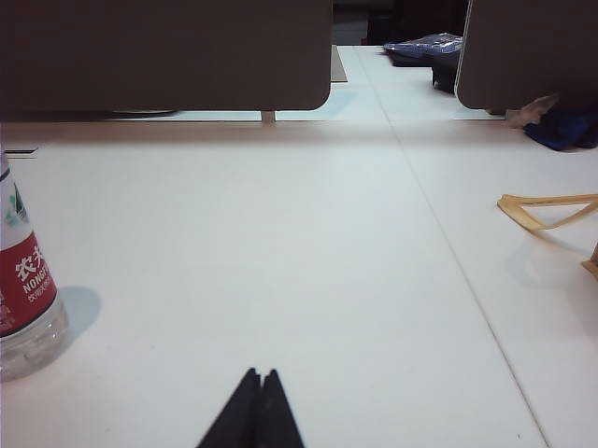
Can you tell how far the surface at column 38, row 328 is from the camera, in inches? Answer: 10.7 inches
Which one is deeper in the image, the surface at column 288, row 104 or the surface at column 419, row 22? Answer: the surface at column 419, row 22
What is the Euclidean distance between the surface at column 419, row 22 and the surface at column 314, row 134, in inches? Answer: 95.4 inches
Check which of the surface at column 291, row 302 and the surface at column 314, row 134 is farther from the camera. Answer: the surface at column 314, row 134
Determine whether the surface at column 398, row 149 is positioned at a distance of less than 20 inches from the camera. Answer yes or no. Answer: no
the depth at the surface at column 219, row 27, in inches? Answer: 24.1 inches
